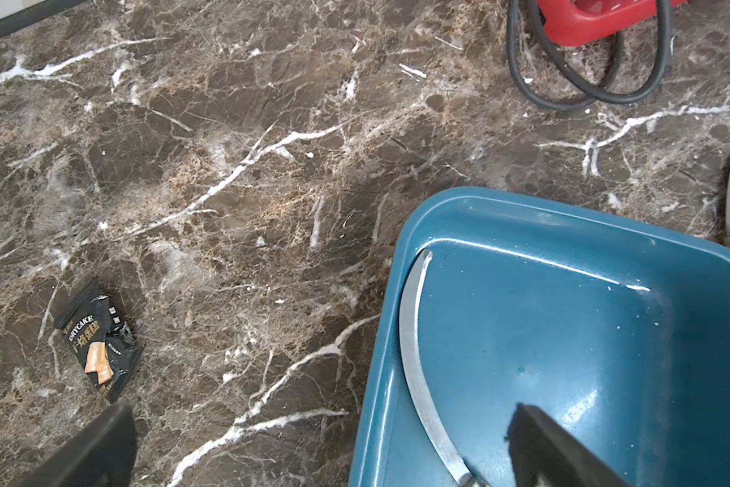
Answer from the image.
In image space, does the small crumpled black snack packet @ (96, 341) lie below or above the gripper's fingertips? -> above
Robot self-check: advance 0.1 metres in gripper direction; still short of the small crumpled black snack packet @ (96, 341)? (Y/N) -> Y
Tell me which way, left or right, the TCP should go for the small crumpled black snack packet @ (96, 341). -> left
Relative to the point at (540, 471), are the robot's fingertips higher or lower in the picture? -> higher
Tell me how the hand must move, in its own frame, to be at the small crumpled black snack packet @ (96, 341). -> left 0.176 metres; down 0.130 metres; forward 0.157 metres
